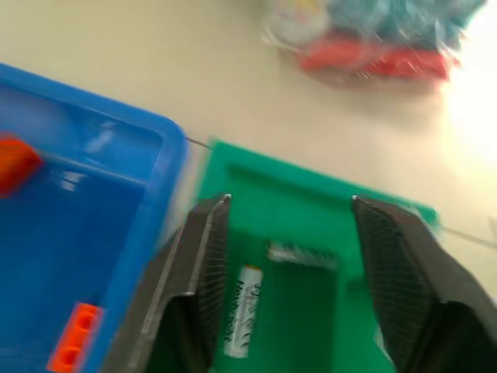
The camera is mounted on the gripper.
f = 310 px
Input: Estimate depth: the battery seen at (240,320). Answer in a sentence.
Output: From where the picture was taken, the battery seen at (240,320) is about 17.8 centimetres away.
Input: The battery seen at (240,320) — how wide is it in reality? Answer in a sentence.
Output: The real width of the battery seen at (240,320) is roughly 1.4 centimetres.
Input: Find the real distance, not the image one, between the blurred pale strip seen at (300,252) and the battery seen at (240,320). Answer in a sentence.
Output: A string stretched from the blurred pale strip seen at (300,252) to the battery seen at (240,320) would measure 5.5 centimetres.
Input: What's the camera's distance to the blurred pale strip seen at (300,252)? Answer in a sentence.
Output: In camera coordinates, the blurred pale strip seen at (300,252) has a depth of 19.4 centimetres.
